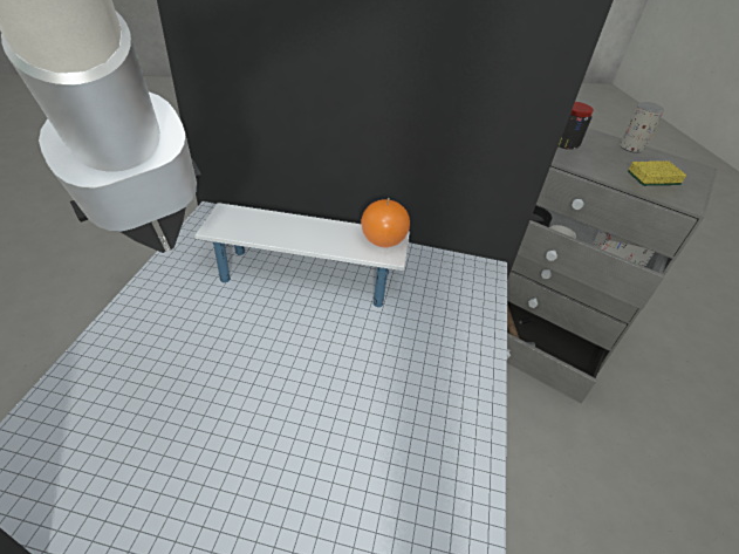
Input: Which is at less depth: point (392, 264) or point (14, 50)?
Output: Point (14, 50) is nearer the lens.
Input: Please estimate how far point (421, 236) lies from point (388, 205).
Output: Somewhere around 7.3in.
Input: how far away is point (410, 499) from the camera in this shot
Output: Point (410, 499) sits about 19.4in away.
